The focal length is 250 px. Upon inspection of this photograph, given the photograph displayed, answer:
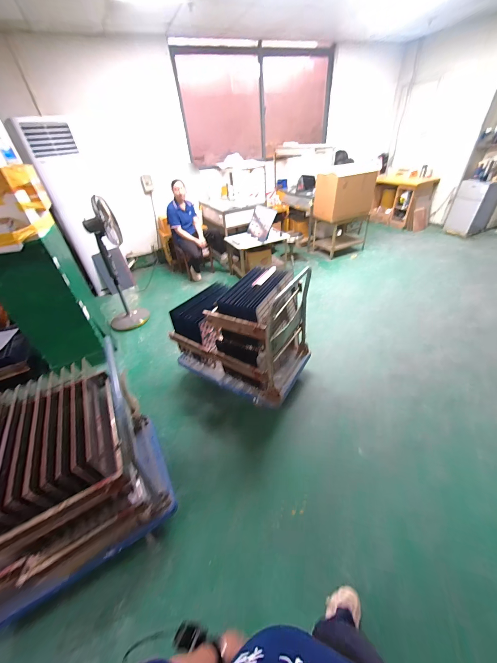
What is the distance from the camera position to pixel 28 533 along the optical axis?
70.3 cm

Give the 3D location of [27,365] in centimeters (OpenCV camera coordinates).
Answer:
(-171.4, 26.0, 192.7)

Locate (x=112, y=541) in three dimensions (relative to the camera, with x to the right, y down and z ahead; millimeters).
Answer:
(-544, 838, 995)

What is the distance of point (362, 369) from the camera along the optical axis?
1.852 metres

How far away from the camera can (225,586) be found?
1.022m

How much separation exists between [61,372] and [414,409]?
1922mm

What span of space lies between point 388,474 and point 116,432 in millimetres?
1366

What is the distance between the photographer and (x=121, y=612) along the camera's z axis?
1000 millimetres

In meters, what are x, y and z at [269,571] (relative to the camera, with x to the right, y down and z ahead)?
(0.087, 1.013, 1.049)

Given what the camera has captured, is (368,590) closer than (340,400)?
Yes

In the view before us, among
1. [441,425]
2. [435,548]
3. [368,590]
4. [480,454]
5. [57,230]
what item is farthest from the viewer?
[57,230]

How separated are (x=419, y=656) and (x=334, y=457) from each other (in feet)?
2.232

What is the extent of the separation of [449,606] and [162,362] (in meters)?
2.000

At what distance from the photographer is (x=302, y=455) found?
4.539 ft

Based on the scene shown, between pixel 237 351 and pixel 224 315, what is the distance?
9.22 inches

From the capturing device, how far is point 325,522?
45.73 inches

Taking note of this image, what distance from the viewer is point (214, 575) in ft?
3.420

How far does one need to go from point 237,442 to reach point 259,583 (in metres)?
0.592

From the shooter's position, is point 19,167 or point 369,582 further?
point 19,167

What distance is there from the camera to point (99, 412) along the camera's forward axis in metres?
1.013

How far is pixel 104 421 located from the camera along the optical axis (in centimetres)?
100.0

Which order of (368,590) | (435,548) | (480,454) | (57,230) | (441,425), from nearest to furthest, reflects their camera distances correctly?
1. (368,590)
2. (435,548)
3. (480,454)
4. (441,425)
5. (57,230)

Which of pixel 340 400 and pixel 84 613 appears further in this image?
pixel 340 400
